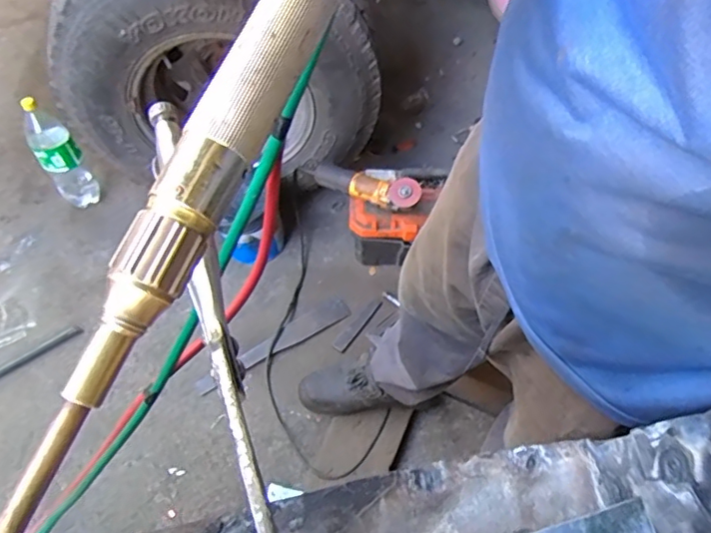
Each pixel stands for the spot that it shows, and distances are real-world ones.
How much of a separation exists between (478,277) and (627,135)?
0.33 m

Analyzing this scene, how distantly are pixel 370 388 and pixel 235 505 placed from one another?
0.39 meters

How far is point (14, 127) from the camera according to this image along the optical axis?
1809 mm

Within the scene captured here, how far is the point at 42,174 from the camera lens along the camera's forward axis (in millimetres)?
1669

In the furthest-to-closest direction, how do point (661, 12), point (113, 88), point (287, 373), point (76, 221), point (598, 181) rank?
point (76, 221)
point (287, 373)
point (113, 88)
point (598, 181)
point (661, 12)

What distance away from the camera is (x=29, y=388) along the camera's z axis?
1.33m

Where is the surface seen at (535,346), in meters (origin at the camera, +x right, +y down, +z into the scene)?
(0.170, 0.076, 0.516)

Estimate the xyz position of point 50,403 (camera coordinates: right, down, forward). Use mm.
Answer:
(-704, 318, 1323)

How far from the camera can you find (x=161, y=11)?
1.10 m

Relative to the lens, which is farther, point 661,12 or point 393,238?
point 393,238

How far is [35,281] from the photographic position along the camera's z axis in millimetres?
1485

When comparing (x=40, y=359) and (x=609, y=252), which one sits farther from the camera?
(x=40, y=359)

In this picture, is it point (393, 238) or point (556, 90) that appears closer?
point (556, 90)

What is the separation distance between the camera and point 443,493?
9.44 inches

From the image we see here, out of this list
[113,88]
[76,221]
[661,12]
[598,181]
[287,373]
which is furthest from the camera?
[76,221]

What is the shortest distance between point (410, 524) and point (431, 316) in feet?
2.04

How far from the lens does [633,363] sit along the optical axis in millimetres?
430

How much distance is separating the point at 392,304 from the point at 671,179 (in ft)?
3.98

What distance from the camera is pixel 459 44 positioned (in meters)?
2.18

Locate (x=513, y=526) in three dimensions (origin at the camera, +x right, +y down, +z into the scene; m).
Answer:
(0.070, 0.114, 0.241)

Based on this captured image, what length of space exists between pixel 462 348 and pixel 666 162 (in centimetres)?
66.6

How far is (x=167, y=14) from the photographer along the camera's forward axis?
111.1cm

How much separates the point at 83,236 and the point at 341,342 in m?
0.79
